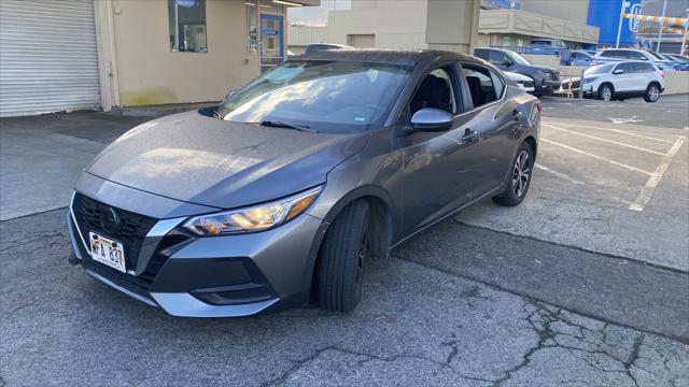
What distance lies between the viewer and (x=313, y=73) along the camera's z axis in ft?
14.4

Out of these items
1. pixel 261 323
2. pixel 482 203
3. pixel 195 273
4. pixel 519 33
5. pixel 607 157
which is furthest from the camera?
pixel 519 33

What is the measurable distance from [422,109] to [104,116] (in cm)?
863

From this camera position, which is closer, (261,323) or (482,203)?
(261,323)

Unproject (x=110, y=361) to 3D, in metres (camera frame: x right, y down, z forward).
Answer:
(-1.22, 0.87, 2.88)

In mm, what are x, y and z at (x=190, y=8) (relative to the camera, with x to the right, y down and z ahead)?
(-3503, -4211, 12555)

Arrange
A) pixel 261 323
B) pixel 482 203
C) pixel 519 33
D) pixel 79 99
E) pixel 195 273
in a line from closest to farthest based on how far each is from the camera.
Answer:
pixel 195 273, pixel 261 323, pixel 482 203, pixel 79 99, pixel 519 33

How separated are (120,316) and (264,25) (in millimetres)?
12694

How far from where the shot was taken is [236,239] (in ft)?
9.09

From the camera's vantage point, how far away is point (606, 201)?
6387 millimetres

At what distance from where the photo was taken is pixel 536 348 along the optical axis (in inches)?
126

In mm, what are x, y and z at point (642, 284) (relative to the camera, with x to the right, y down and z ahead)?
(2249, 687, 4184)

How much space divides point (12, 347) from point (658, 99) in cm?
2460

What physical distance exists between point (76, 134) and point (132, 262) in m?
6.97

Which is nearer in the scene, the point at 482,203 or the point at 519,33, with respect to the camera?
the point at 482,203

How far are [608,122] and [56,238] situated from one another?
530 inches

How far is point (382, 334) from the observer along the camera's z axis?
3252mm

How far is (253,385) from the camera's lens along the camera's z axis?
108 inches

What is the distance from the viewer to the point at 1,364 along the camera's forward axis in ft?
9.28

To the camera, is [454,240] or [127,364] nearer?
[127,364]

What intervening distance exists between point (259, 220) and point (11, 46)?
9331 millimetres

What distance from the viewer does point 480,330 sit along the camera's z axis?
3369 millimetres

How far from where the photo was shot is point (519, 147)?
567cm
